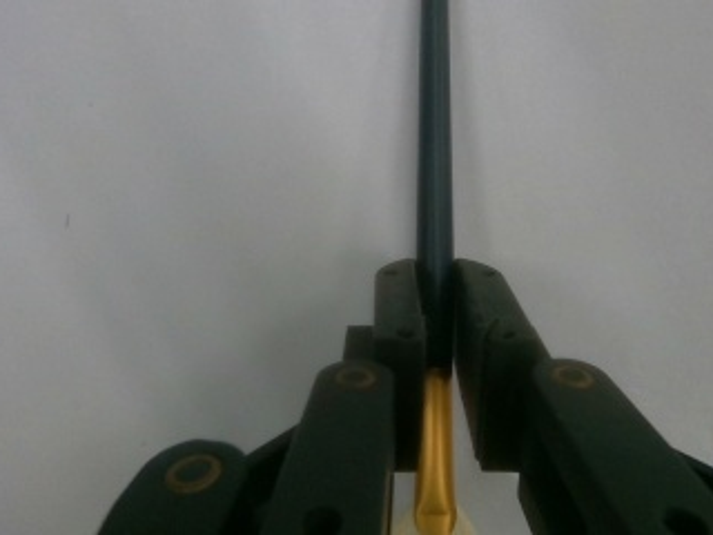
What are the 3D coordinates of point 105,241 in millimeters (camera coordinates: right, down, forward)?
(-62, -6, 125)

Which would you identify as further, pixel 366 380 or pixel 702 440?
pixel 702 440

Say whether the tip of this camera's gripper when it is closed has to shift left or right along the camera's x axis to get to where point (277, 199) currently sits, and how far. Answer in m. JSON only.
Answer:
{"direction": "left", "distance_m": 0.036}

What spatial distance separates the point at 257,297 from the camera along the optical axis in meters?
0.123

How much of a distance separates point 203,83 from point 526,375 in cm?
9.9

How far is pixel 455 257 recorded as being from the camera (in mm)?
111

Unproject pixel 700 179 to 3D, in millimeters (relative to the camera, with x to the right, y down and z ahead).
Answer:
(83, -21, 111)

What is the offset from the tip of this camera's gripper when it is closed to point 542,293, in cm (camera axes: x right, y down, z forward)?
(3.0, 0.0, 0.6)

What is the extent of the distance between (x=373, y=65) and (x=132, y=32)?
0.189ft

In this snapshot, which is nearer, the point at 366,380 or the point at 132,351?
the point at 366,380

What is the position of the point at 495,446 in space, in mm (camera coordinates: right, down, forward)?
(22, 28, 74)

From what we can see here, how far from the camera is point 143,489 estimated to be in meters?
0.053

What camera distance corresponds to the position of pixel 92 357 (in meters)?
0.129

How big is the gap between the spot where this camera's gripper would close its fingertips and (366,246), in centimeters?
2.0

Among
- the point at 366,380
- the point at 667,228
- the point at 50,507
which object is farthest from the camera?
the point at 50,507

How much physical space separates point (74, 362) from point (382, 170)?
0.305ft

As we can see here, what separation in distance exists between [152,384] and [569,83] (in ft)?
0.419

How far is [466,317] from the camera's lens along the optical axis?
82mm

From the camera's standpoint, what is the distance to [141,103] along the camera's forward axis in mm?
120

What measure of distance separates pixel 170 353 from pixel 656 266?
124 millimetres

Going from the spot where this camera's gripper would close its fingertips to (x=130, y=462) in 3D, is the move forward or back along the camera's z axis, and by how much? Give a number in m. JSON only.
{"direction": "forward", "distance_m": 0.020}

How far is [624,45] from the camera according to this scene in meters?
0.109

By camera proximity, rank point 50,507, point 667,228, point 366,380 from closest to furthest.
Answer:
point 366,380
point 667,228
point 50,507

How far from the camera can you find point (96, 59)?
0.392 ft

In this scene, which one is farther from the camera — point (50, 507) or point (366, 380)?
point (50, 507)

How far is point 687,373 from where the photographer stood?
0.116 metres
